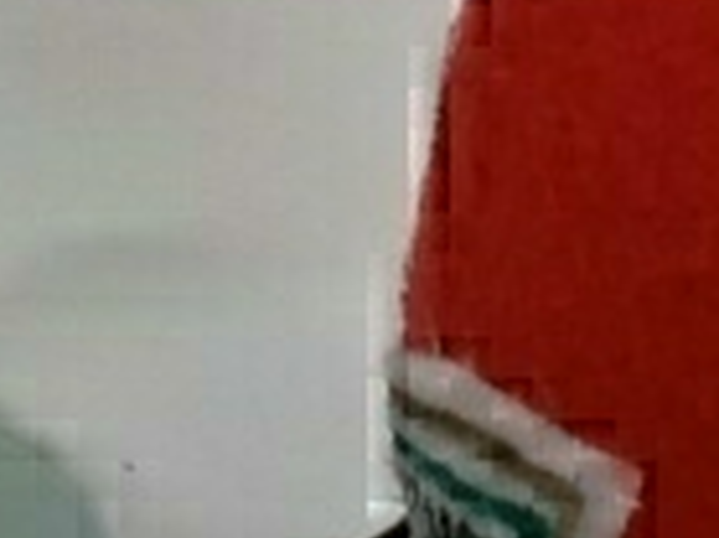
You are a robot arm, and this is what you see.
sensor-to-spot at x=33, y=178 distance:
14 in
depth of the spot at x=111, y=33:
15 in
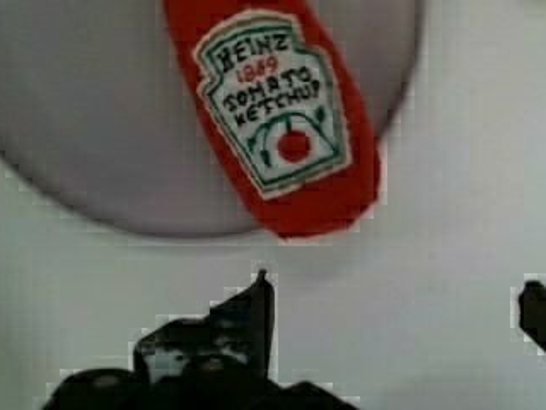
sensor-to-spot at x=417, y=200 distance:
11 in
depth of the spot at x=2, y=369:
10 in
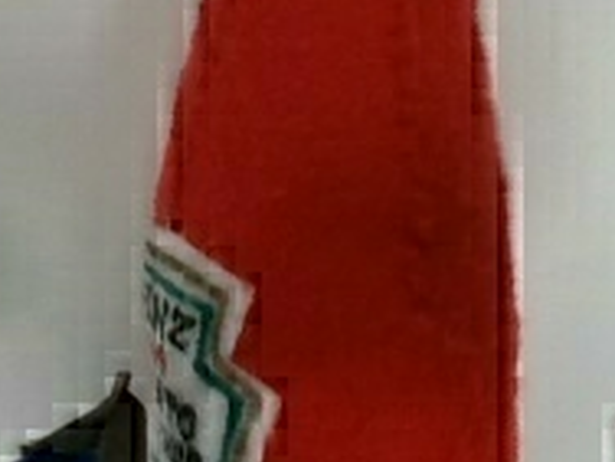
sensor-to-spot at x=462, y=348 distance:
8 in
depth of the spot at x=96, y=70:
8 in
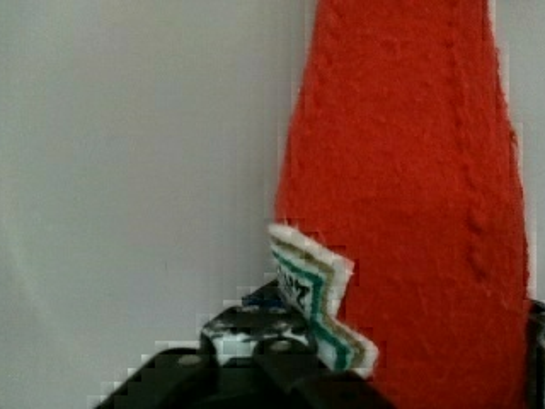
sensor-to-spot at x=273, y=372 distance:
4 in
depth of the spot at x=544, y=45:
7 in
